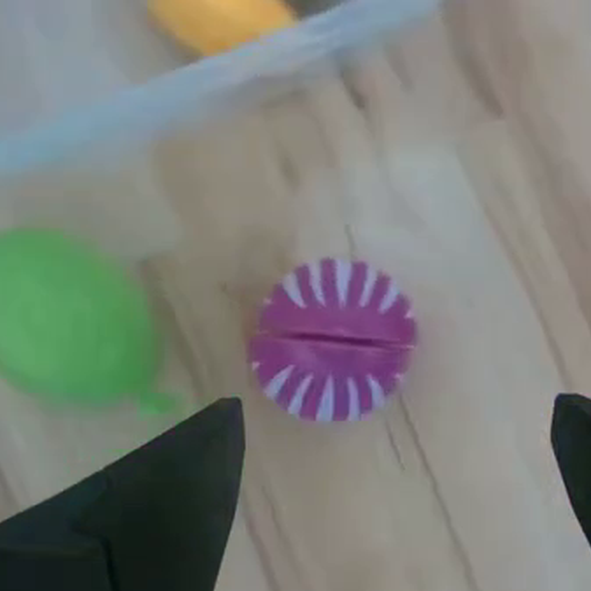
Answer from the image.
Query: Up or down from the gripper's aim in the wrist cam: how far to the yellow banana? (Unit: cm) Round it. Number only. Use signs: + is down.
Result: -8
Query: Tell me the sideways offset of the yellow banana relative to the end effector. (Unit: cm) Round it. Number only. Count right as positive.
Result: -5
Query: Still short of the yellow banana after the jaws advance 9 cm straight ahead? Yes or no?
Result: Yes.
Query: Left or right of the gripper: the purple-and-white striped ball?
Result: left
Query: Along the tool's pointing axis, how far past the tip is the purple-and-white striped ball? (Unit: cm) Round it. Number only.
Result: 7
